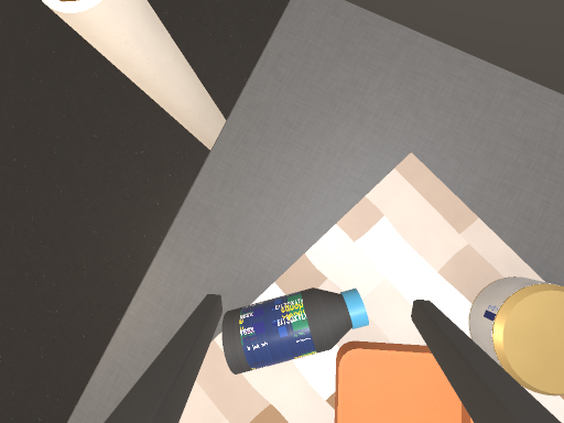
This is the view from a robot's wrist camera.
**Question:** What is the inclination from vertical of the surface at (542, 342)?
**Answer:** 90 deg

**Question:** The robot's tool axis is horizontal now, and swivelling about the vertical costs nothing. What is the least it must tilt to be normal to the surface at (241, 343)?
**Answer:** 76 deg

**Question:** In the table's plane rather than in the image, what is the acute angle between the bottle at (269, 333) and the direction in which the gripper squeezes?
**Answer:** 16 deg

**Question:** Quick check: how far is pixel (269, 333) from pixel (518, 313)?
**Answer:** 19.3 cm

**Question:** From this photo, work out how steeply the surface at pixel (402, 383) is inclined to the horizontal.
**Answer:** 0 deg

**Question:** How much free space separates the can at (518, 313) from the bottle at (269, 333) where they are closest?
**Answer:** 9.6 cm

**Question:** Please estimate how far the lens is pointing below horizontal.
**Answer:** 86 deg

